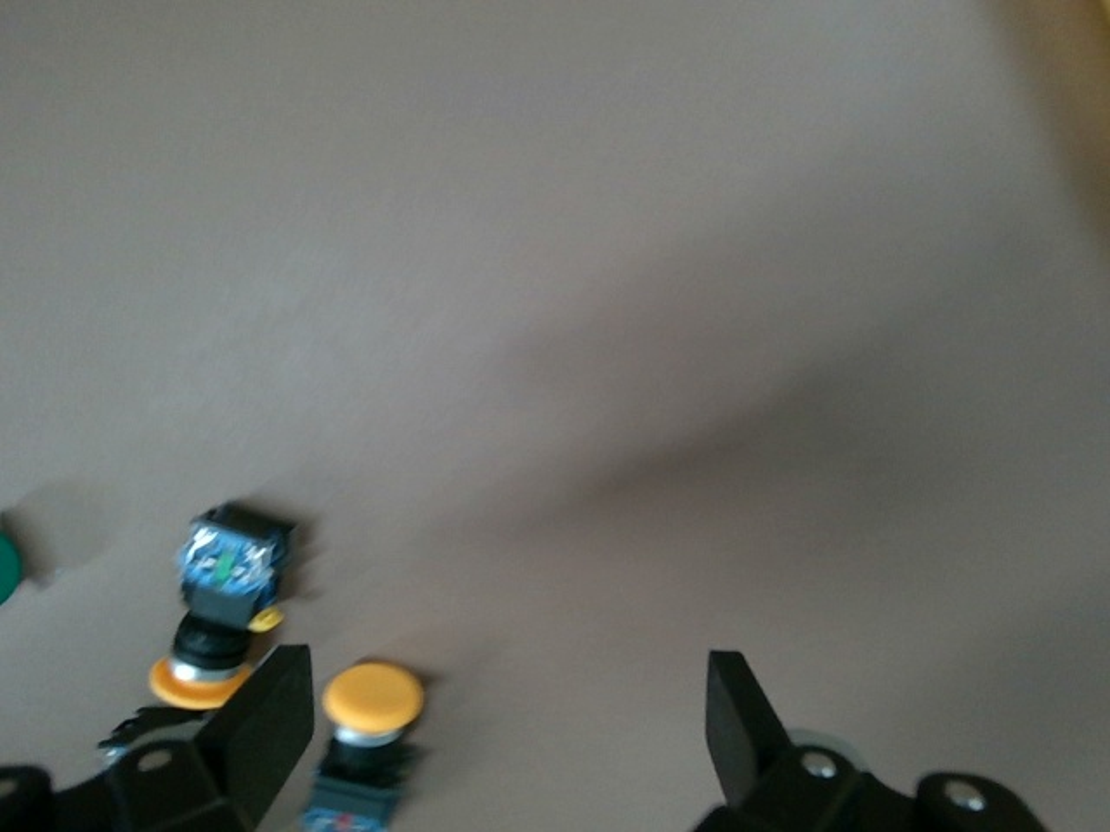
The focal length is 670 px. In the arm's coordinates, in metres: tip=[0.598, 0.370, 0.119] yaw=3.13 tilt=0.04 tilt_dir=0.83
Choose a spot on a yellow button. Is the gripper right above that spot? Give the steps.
Yellow button: at (375, 697)
Spot straight below the gripper: (539, 515)
Offset right in the picture ≈ -0.069 m
Offset up in the picture ≈ -0.073 m
Picture right, in the arm's axes = (cos(yaw), sin(yaw)) = (cos(3.13), sin(3.13)) = (-1.000, 0.012)
Picture up, in the arm's axes = (-sin(yaw), cos(yaw)) = (-0.012, -1.000)
Move = offset right × picture right + offset up × picture up = -0.069 × (-1.000, 0.012) + (-0.073) × (-0.012, -1.000) = (0.070, 0.072) m
Target = tip + move = (0.598, 0.370) + (0.070, 0.072) = (0.668, 0.442) m
Distance to move = √(0.070² + 0.072²) = 0.100 m
Lined up (within 0.02 m)? 0.100 ≥ 0.02, so no
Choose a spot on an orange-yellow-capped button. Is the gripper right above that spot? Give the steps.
Orange-yellow-capped button: at (176, 692)
Spot straight below the gripper: (539, 515)
Offset right in the picture ≈ -0.145 m
Offset up in the picture ≈ -0.063 m
Picture right, in the arm's axes = (cos(yaw), sin(yaw)) = (cos(3.13), sin(3.13)) = (-1.000, 0.012)
Picture up, in the arm's axes = (-sin(yaw), cos(yaw)) = (-0.012, -1.000)
Move = offset right × picture right + offset up × picture up = -0.145 × (-1.000, 0.012) + (-0.063) × (-0.012, -1.000) = (0.146, 0.061) m
Target = tip + move = (0.598, 0.370) + (0.146, 0.061) = (0.744, 0.431) m
Distance to move = √(0.146² + 0.061²) = 0.158 m
Lined up (within 0.02 m)? 0.158 ≥ 0.02, so no
